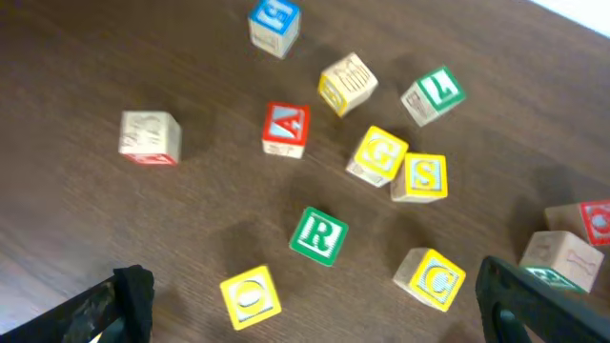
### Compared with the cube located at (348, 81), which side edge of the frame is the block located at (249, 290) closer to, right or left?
Left.

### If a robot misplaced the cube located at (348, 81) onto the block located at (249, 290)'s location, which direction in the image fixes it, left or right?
Right.

